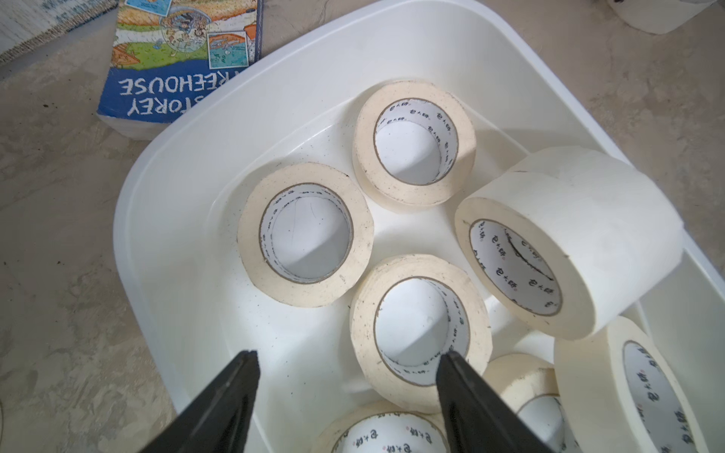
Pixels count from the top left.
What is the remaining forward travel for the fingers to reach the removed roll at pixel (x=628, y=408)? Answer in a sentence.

Counting only the direction the gripper points, the removed roll at pixel (x=628, y=408) is ahead of the jaw tips by 0.03 meters.

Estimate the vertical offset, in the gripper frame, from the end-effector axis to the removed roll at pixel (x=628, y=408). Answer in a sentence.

Viewed through the wrist-mounted camera, the removed roll at pixel (x=628, y=408) is displaced vertically from the gripper's boresight by 0.09 meters down.

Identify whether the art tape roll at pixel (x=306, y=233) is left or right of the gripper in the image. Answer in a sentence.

With respect to the fingers, the art tape roll at pixel (x=306, y=233) is located on the left.

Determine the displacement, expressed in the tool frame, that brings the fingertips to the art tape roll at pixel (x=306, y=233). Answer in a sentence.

Using the gripper's own axes, the move from the fingertips to the art tape roll at pixel (x=306, y=233) is 0.05 meters left, 0.03 meters down and 0.15 meters forward.

